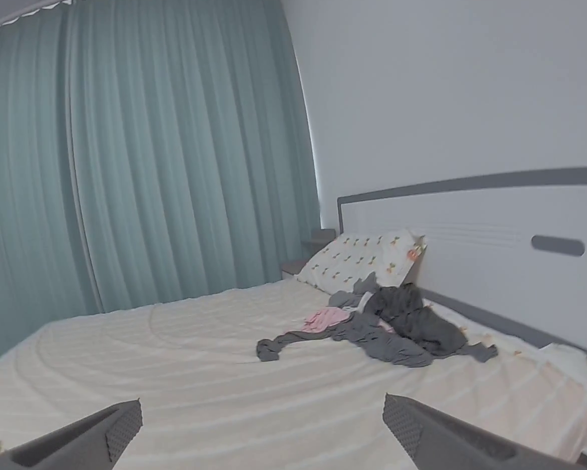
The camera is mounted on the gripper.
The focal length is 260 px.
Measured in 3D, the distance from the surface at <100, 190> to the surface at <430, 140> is 6 ft.
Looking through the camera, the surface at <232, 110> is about 6 ft away.
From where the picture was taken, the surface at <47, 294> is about 4 ft away.
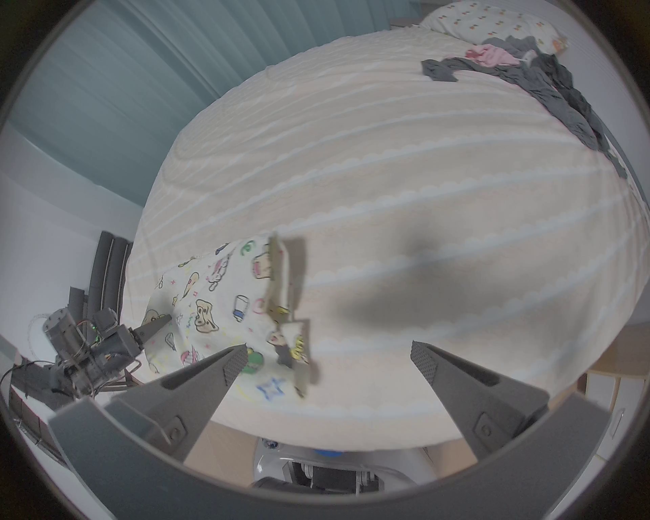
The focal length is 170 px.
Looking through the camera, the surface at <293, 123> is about 1 ft away.
